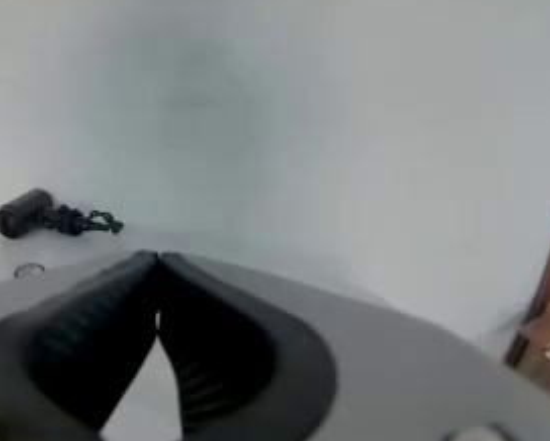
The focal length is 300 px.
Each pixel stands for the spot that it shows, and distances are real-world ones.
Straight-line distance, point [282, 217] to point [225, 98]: 28.0 centimeters.
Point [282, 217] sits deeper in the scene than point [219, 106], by 12.5 centimeters.
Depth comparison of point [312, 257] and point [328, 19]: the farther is point [312, 257].
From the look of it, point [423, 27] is 60.6 centimeters from the camera.
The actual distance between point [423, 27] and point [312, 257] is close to 56.5 centimeters.
